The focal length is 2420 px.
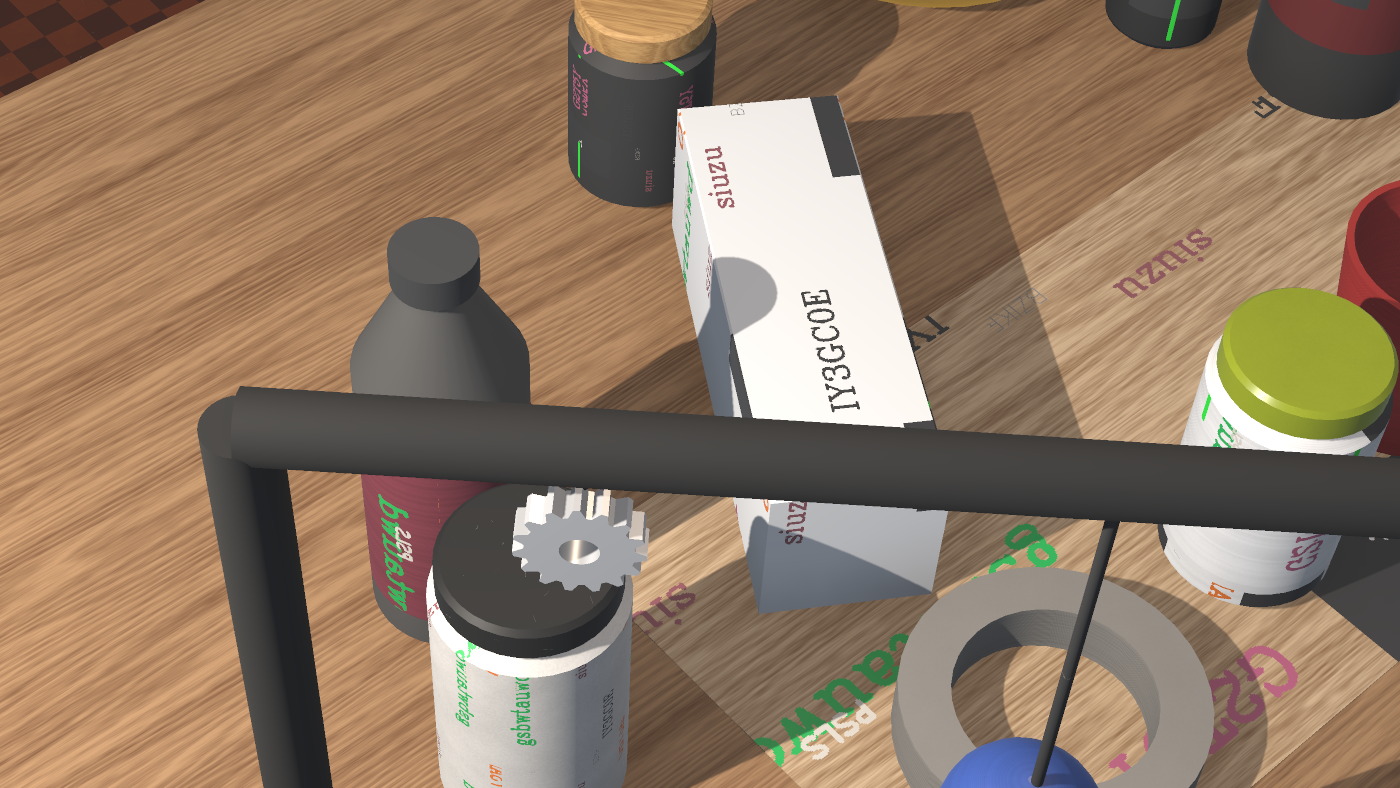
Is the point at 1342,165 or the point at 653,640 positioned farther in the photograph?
the point at 1342,165

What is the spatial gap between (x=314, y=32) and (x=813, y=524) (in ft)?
1.280

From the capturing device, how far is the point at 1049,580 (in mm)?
908

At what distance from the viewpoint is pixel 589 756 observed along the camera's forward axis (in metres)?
0.818

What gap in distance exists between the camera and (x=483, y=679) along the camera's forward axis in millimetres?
774

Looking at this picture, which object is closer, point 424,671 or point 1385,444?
point 424,671

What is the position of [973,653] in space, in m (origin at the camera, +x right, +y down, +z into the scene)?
(0.102, 0.097, 0.904)

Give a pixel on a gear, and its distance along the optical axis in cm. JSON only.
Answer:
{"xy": [580, 537], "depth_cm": 50.2}

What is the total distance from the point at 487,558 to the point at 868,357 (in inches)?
8.02

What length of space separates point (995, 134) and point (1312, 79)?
0.147m

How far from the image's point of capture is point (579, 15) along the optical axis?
39.03 inches

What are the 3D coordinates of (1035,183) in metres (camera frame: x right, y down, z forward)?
(0.150, -0.094, 1.078)

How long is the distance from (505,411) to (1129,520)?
0.128 meters

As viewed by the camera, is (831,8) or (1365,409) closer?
(1365,409)

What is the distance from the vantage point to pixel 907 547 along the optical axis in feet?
2.964

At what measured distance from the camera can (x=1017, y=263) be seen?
41.16 inches

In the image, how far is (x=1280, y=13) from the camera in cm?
109.3

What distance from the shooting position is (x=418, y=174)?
1.065 m
